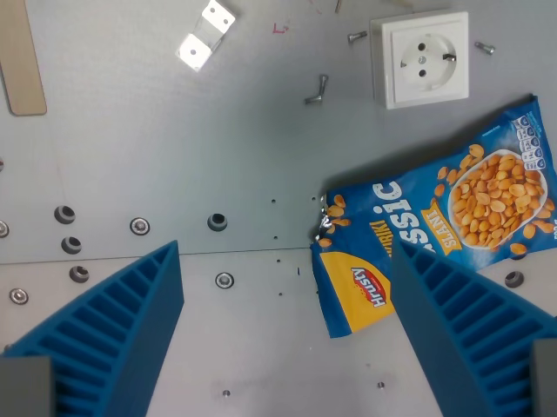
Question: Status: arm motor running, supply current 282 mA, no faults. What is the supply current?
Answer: 282 mA

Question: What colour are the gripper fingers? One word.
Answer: Blue

Question: From the camera, how far is point x=310, y=367? [centimetres]
Answer: 63.6 centimeters

Question: Check whether the distance from the camera to point x=453, y=254 exceeds 40 centimeters.
Answer: yes

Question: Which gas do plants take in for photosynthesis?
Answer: Carbon dioxide

Question: Between the peanut bag seen at x=435, y=234 and point x=454, y=209, how far is it? [centimetres]
Answer: 3.0 centimeters

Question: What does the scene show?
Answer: A pale work surface is seen from above, with a snack bag, a white power socket and several small metal screws on it. Two blue ribbed gripper fingers reach in from the lower corners. There are also holes in the surface and a wooden strip at the upper left.

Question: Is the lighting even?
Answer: The lighting is fairly soft, with a dark shadow beside the snack bag and a slightly dimmer look in places.

Question: What's the range from the camera to the peanut bag seen at x=435, y=234? [centimetres]
Answer: 51.5 centimeters

